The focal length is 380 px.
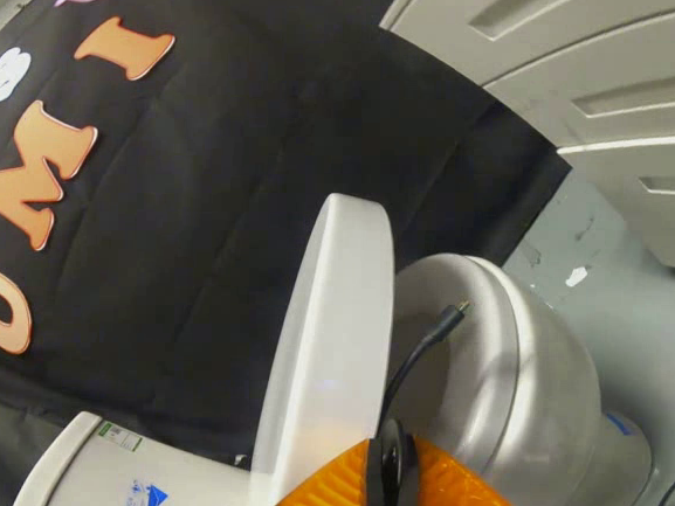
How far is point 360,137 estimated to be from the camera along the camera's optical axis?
1.04m

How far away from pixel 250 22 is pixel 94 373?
1328 millimetres

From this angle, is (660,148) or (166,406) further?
(166,406)

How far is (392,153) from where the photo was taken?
106.1 cm

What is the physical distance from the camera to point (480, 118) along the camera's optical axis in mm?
1068

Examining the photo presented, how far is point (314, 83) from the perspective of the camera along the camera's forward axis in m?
0.98

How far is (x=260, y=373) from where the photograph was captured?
114.8 cm

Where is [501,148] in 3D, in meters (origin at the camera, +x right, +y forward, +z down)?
(0.502, 1.097, -0.392)

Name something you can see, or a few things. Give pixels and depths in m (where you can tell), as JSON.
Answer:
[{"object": "thin black cable", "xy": [420, 346]}, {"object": "white plastic toilet lid", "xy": [333, 324]}, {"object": "rounded white toilet bowl", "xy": [521, 383]}, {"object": "white ceramic cistern", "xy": [123, 504], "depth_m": 0.344}]

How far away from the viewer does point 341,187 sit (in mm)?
1063

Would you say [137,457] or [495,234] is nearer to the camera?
[137,457]

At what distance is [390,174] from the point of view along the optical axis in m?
1.07

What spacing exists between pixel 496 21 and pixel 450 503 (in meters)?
0.37

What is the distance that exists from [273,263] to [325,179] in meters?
0.31

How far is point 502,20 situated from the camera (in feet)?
0.80

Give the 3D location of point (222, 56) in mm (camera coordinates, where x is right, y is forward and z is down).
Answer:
(-344, 924, -643)

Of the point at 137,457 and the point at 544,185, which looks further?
the point at 544,185

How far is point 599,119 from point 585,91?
4.5cm
